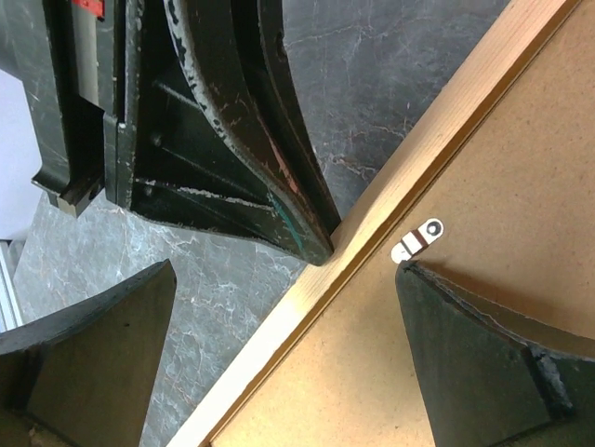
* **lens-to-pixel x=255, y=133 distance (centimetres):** 11.7
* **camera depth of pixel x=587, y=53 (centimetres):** 12.4
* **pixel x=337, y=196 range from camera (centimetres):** 19.1
